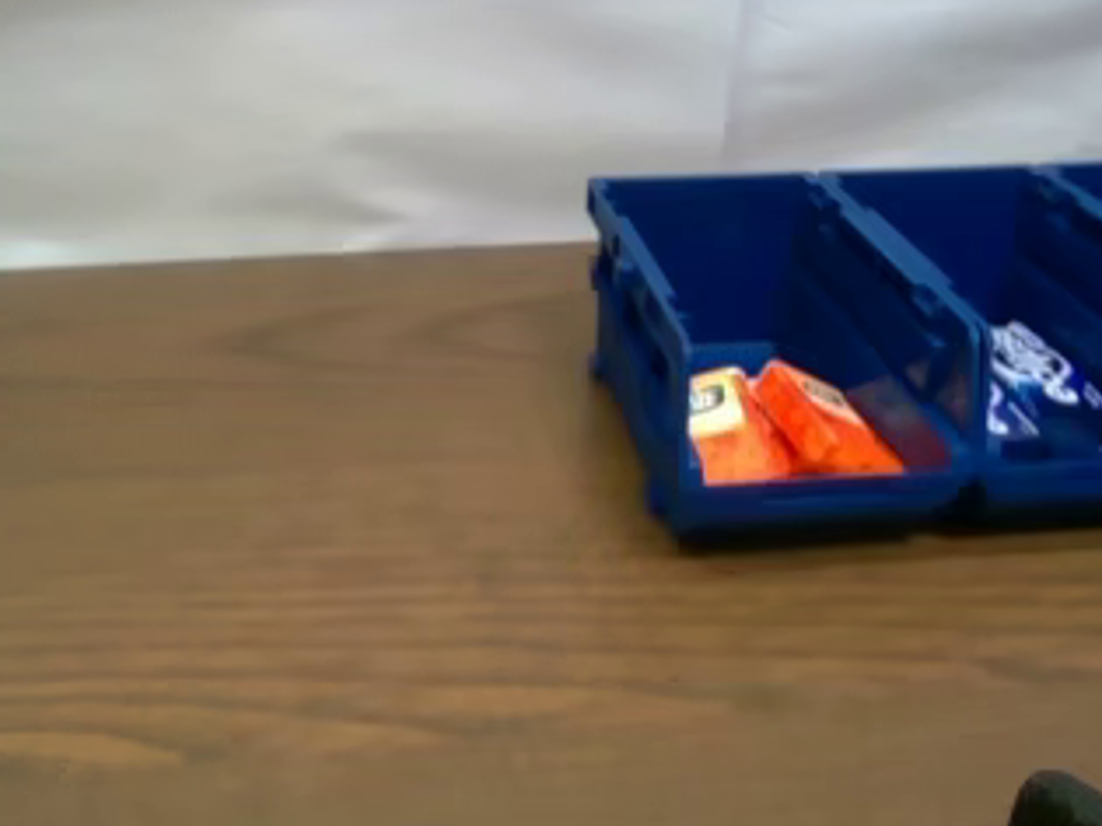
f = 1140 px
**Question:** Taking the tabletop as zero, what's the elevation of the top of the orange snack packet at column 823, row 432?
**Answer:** 4.8 cm

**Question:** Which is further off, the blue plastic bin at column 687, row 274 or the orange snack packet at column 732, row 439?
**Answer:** the blue plastic bin

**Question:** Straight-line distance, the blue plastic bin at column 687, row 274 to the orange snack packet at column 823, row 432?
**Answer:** 12.2 cm

